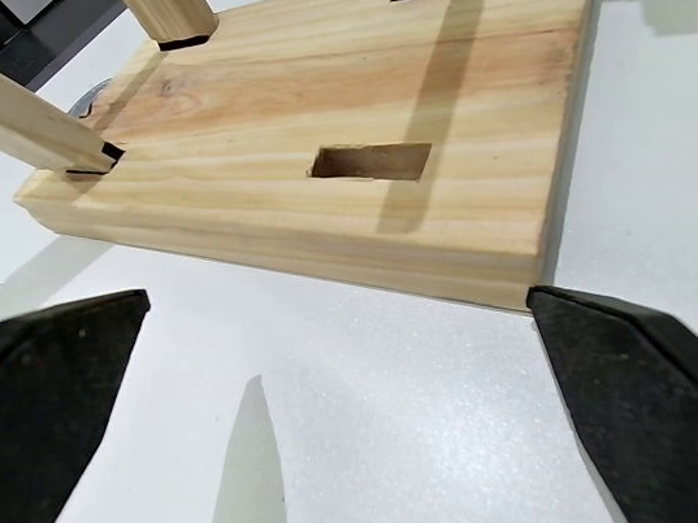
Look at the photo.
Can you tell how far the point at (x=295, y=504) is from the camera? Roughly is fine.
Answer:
It's about 0.11 m away.
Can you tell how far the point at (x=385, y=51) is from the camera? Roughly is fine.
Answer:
It's about 0.16 m away.
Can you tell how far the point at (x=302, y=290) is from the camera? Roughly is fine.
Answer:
It's about 0.15 m away.
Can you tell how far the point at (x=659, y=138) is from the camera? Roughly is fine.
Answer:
It's about 0.13 m away.
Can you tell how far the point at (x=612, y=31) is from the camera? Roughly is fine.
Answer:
It's about 0.16 m away.
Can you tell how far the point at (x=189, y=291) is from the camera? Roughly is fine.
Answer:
It's about 0.18 m away.
